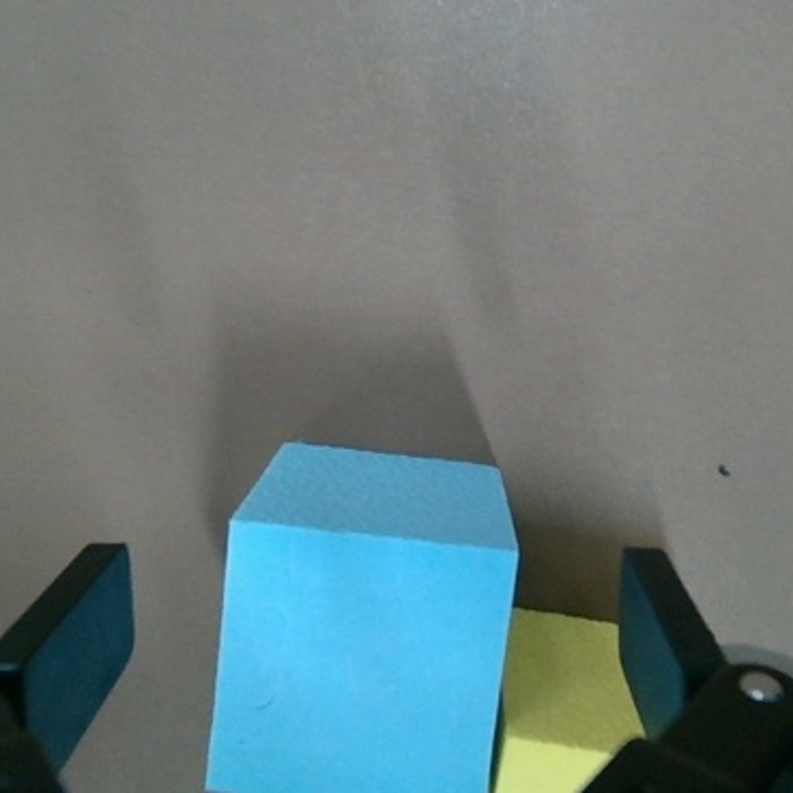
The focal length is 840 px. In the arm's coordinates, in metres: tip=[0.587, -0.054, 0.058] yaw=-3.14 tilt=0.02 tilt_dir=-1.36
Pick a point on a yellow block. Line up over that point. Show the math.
Yellow block: at (564, 718)
Where the gripper would land: (376, 594)
Error right in the image ≈ 0.040 m
Error up in the image ≈ -0.037 m
Image right, in the arm's axes = (cos(yaw), sin(yaw)) = (cos(-3.14), sin(-3.14)) = (-1.000, -0.002)
Image up, in the arm's axes = (-sin(yaw), cos(yaw)) = (0.002, -1.000)
Move = error right × image right + error up × image up = 0.040 × (-1.000, -0.002) + (-0.037) × (0.002, -1.000) = (-0.040, 0.037) m
Goal = tip + move = (0.587, -0.054) + (-0.040, 0.037) = (0.547, -0.017) m
Distance to move = √((-0.040)² + 0.037²) = 0.054 m
Lined up before moving (within 0.02 m)? 0.054 ≥ 0.02, so no
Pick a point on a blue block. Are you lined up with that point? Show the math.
Blue block: at (368, 622)
Where the gripper would land: (376, 594)
Error right in the image ≈ -0.002 m
Error up in the image ≈ -0.006 m
Image right, in the arm's axes = (cos(yaw), sin(yaw)) = (cos(-3.14), sin(-3.14)) = (-1.000, -0.002)
Image up, in the arm's axes = (-sin(yaw), cos(yaw)) = (0.002, -1.000)
Move = error right × image right + error up × image up = -0.002 × (-1.000, -0.002) + (-0.006) × (0.002, -1.000) = (0.002, 0.006) m
Goal = tip + move = (0.587, -0.054) + (0.002, 0.006) = (0.589, -0.048) m
Distance to move = √(0.002² + 0.006²) = 0.006 m
Lined up (within 0.02 m)? 0.006 < 0.02, so yes
